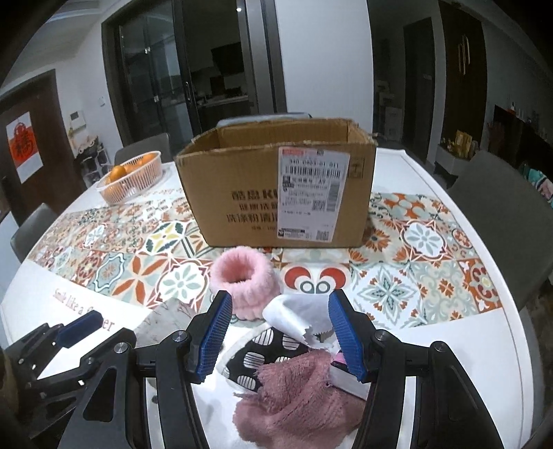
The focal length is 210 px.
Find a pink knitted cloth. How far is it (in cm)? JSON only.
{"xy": [296, 410], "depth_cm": 10.9}
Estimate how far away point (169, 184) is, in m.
0.54
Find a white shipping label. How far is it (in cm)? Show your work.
Location: (311, 177)
Opposite edges: (278, 191), (341, 197)
Apparent span = √((341 - 278)² + (197 - 191)²) = 63 px
True span ≈ 7.2 cm
Depth = focal length × true span / apparent span = 210 × 7.2 / 63 = 24.0 cm
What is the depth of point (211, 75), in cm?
272.8
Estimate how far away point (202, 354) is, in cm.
7.0
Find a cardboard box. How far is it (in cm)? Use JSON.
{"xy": [229, 167], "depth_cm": 22.0}
